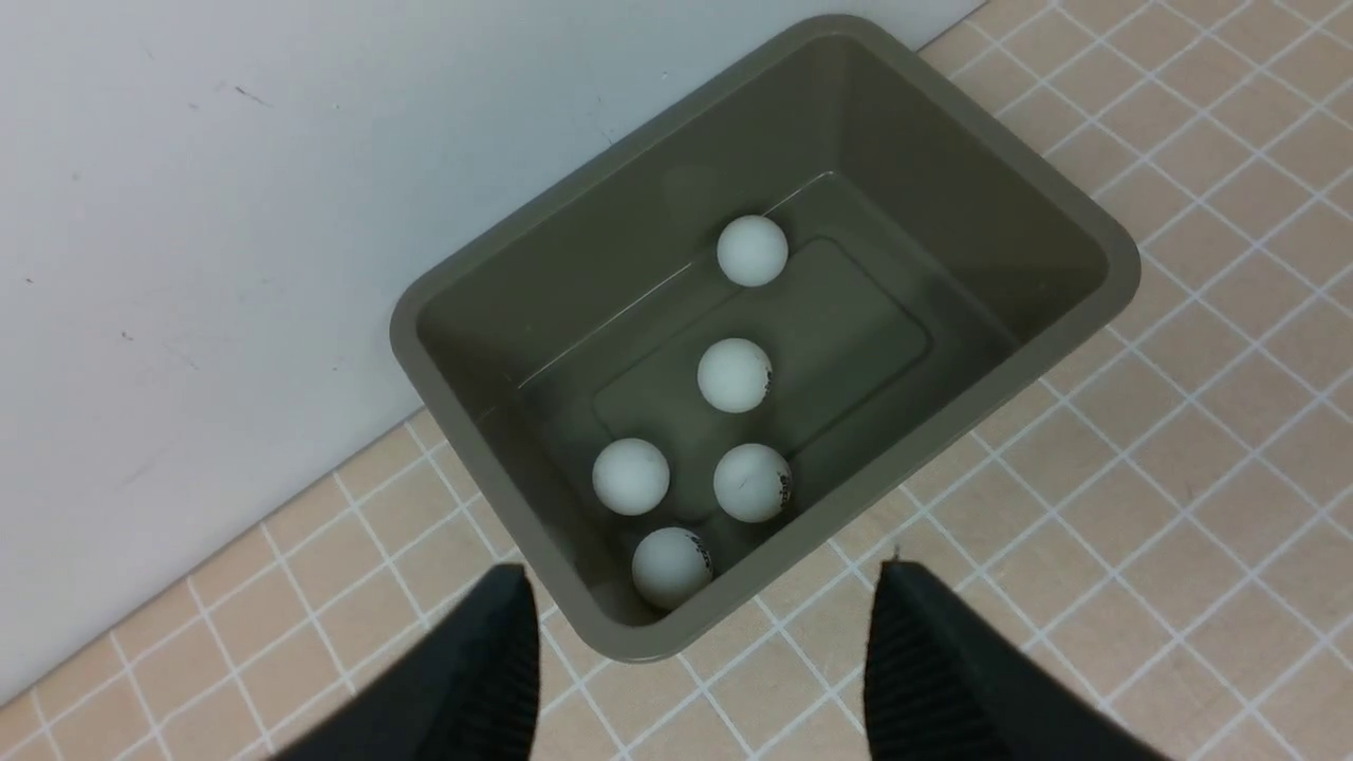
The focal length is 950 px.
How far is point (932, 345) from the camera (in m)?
0.523
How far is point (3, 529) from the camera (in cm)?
43.0
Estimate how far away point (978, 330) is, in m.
0.523
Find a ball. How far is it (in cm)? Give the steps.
Location: (631, 477)
Edges: (607, 507), (654, 445)
Size in the image = √((654 - 607)² + (507 - 445)²) = 78 px
Actual size ≈ 3.9 cm
Depth = focal length × actual size / size in the image = 950 × 3.9 / 78 = 47.5 cm
